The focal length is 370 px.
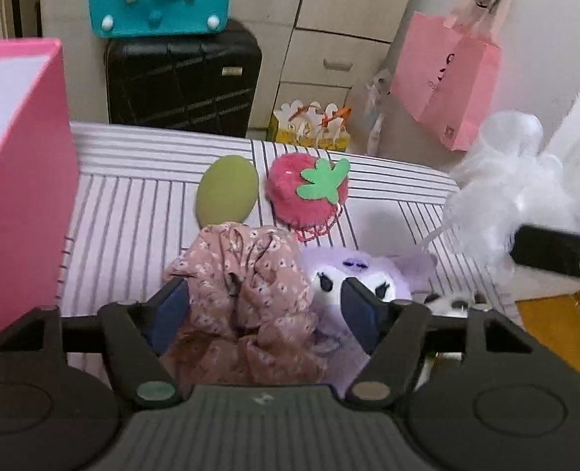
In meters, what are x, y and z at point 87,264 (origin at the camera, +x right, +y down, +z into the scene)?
(-0.119, 0.020, 0.194)

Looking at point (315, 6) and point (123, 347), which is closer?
point (123, 347)

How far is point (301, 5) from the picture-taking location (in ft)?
2.762

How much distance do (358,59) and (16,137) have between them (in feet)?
3.616

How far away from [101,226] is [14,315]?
0.349 ft

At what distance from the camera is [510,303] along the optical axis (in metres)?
0.270

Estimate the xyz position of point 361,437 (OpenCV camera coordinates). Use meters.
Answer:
(0.011, 0.030, 0.048)

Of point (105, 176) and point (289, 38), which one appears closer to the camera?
point (105, 176)

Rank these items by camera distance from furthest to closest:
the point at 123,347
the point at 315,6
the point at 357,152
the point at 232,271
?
1. the point at 357,152
2. the point at 315,6
3. the point at 232,271
4. the point at 123,347

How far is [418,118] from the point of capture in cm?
83.2

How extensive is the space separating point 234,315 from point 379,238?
16.0cm

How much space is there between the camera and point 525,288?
107.9 cm

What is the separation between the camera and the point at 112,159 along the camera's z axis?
0.816 feet

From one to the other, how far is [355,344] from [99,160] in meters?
0.218

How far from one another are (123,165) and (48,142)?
9.4 centimetres

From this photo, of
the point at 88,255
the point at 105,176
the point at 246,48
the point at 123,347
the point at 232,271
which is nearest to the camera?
the point at 123,347

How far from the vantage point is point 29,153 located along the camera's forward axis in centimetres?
12.8

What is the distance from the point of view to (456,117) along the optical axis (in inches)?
27.78

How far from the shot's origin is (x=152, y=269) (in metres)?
0.206

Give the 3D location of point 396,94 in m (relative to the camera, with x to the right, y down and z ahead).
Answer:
(0.291, -0.368, 0.898)

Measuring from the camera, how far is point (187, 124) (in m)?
0.795

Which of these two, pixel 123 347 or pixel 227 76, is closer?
pixel 123 347

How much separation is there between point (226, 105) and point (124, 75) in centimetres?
24.9
